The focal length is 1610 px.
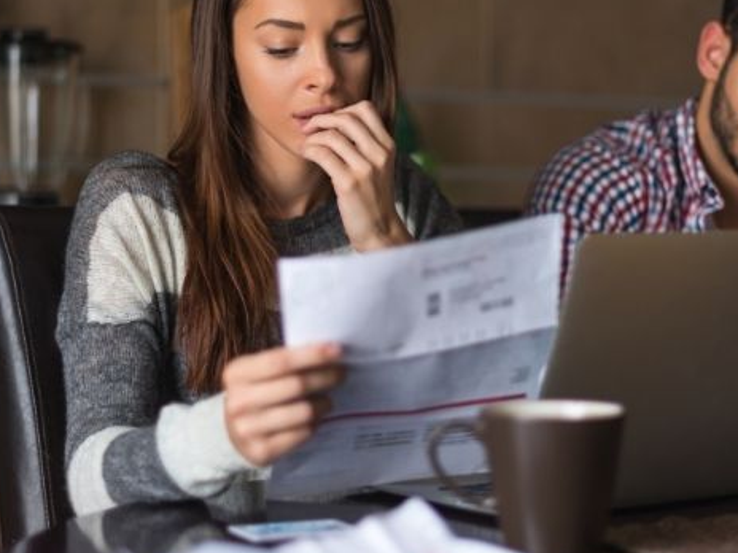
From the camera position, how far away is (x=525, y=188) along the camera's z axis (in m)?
3.33

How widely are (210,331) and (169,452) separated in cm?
34

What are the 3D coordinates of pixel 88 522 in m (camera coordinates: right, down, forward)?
(-0.20, 0.17, 1.13)

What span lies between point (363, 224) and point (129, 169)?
0.77 feet

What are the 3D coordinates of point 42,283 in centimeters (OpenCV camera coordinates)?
(-32, 1, 156)

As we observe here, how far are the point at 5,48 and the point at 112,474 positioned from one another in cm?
155

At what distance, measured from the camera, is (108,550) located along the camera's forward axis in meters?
1.01

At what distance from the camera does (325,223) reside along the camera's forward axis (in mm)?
1701

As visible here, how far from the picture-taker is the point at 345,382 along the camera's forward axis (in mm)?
1042

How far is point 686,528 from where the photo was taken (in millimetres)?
1085

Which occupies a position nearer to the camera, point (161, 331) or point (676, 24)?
point (161, 331)

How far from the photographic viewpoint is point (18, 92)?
2.68 m

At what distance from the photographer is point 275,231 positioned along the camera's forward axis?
1659 mm

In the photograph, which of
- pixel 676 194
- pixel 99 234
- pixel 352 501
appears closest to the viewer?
pixel 352 501

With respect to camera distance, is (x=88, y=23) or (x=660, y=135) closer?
(x=660, y=135)

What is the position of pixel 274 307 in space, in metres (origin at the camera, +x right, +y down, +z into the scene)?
(-0.09, 0.03, 1.56)

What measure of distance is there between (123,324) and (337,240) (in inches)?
13.4

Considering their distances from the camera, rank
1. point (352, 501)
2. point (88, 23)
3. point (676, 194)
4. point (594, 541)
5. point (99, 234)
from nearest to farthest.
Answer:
1. point (594, 541)
2. point (352, 501)
3. point (99, 234)
4. point (676, 194)
5. point (88, 23)

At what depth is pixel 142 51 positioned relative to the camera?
9.56 ft

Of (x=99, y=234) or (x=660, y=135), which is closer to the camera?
(x=99, y=234)

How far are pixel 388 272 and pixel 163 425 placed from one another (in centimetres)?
30

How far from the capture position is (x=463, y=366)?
108 centimetres

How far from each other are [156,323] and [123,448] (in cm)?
28
